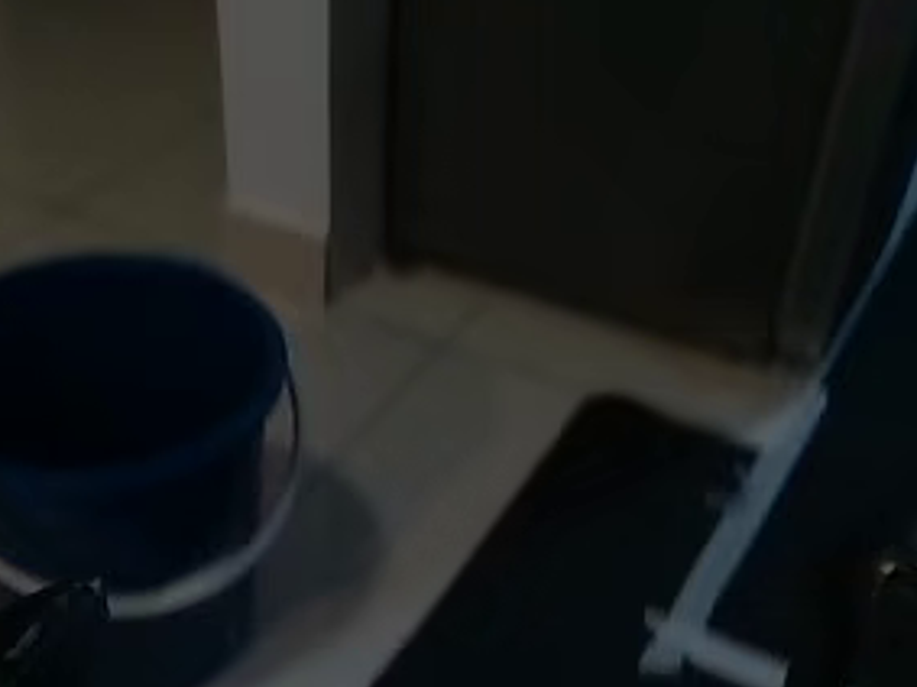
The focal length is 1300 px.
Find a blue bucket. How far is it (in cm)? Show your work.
Position in the image: (95, 442)
Opposite edges: (30, 265), (229, 662)
Span in the image = √((229 − 30)² + (662 − 265)²) = 444 px
Real span ≈ 31.9 cm
Distance = focal length × real span / span in the image = 1300 × 31.9 / 444 = 93.4 cm
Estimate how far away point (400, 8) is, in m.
1.203
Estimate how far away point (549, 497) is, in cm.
109.5
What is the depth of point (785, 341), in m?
1.208
